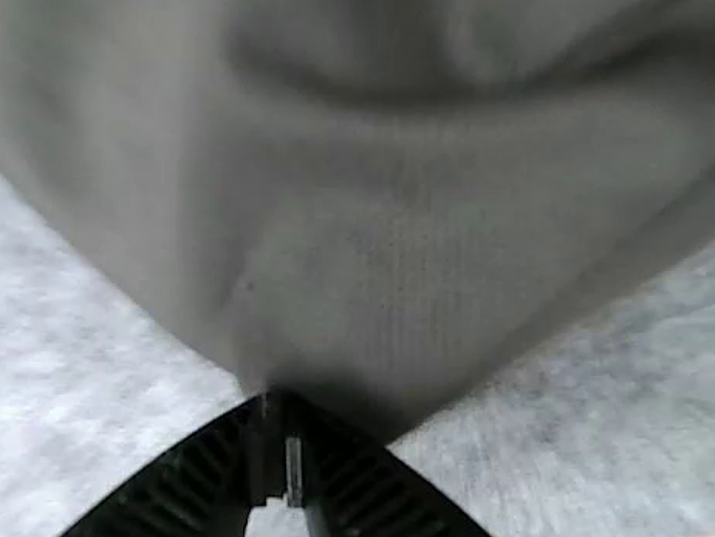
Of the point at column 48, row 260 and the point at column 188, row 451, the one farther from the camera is the point at column 48, row 260.
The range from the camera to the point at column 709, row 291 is 14 centimeters.
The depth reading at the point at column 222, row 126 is 12 centimeters.
